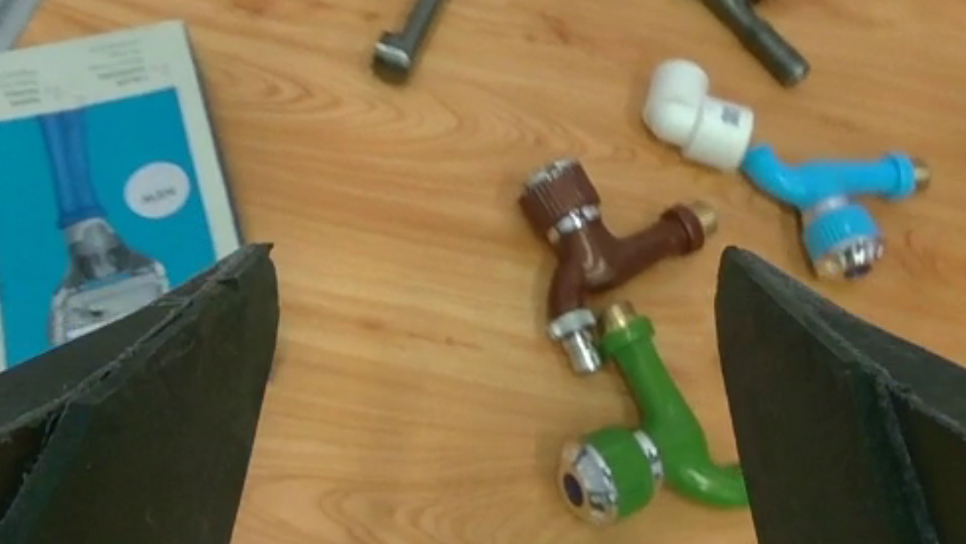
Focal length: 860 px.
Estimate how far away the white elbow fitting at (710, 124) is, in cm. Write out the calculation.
Real size ≈ 6.3 cm
Edge pixels: (651, 82), (745, 149)
Apparent size = √((745 − 651)² + (149 − 82)²) = 115 px
Distance from the camera = focal length × real size ÷ apparent size = 860 × 6.3 ÷ 115 = 47.1 cm
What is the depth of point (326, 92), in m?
0.48
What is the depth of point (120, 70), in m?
0.42
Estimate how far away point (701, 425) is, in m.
0.41
